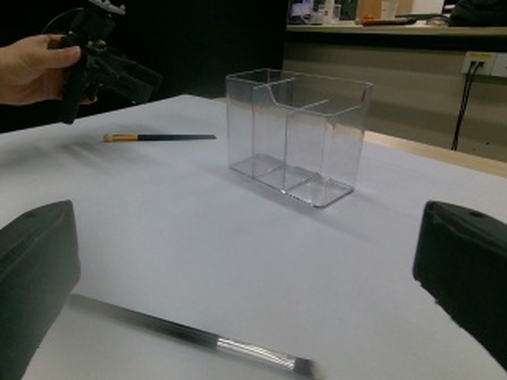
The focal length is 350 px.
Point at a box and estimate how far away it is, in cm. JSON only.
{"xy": [298, 133], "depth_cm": 29.2}
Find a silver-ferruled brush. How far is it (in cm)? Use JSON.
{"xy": [195, 336], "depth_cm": 18.7}
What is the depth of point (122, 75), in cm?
39.7
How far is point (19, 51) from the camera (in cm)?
38.1
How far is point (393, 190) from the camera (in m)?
0.324
